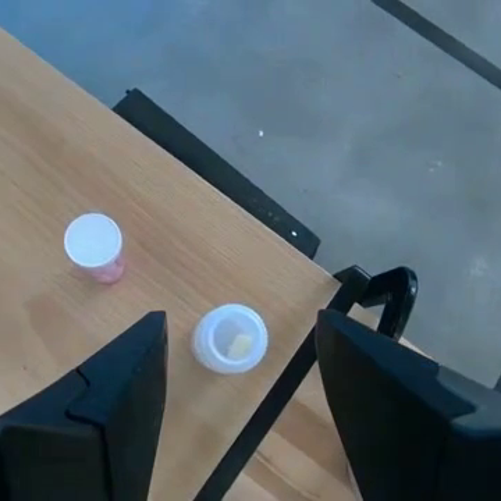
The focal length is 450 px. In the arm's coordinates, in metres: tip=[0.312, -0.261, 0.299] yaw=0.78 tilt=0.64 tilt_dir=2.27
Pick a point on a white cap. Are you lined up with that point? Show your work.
White cap: at (93, 237)
Where the gripper would land if it went straight down: (216, 352)
Gap right in the image ≈ -0.058 m
Gap up in the image ≈ 0.052 m
Image right, in the arm's axes = (cos(yaw), sin(yaw)) = (cos(0.78), sin(0.78)) = (0.711, 0.703)
Image up, in the arm's axes = (-sin(yaw), cos(yaw)) = (-0.703, 0.711)
Move = gap right × image right + gap up × image up = -0.058 × (0.711, 0.703) + 0.052 × (-0.703, 0.711) = (-0.078, -0.004) m
Target = tip + move = (0.312, -0.261) + (-0.078, -0.004) = (0.234, -0.265) m
Length of the move = √((-0.078)² + (-0.004)²) = 0.078 m
Lined up (within 0.02 m)? 0.078 ≥ 0.02, so no
